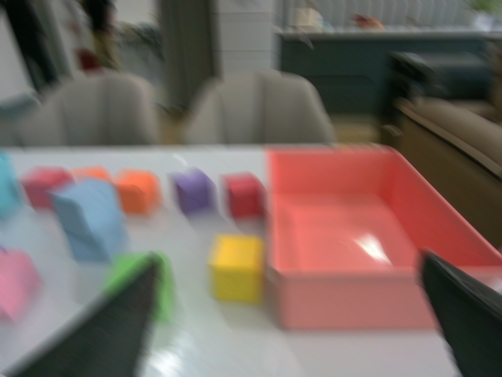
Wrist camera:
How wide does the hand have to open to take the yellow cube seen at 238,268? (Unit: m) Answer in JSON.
{"estimate_m": 0.062}
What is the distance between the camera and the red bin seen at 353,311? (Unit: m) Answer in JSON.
{"estimate_m": 0.346}
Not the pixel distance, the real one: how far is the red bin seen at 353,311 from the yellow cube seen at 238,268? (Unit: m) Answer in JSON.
{"estimate_m": 0.140}
